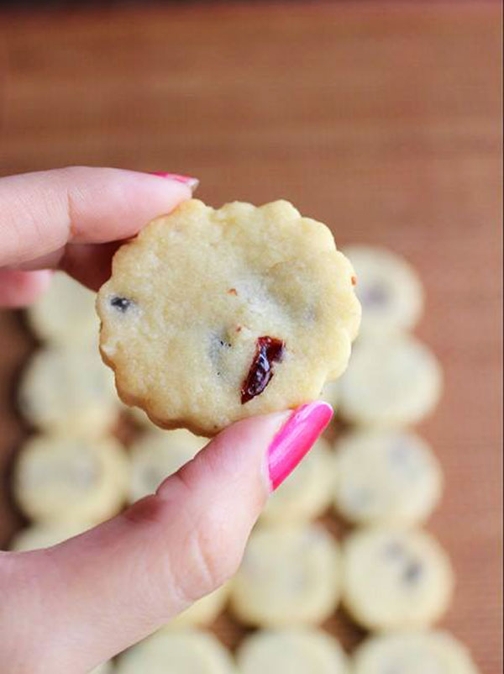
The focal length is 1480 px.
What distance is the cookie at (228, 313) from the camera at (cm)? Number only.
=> 24.4
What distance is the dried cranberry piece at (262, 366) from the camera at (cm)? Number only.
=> 23.8
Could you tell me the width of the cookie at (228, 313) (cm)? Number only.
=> 4.3
